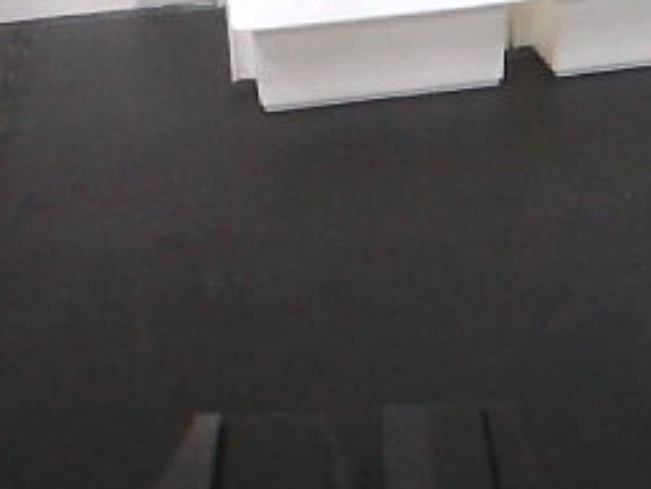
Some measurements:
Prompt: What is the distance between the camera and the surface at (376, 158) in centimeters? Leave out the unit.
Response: 59.3

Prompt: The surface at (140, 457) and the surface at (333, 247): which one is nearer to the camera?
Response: surface at (140, 457)

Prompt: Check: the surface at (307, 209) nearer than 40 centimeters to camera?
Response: No

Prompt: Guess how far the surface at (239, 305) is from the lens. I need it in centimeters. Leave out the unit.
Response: 48.7

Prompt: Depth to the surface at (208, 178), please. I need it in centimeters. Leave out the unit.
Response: 58.8

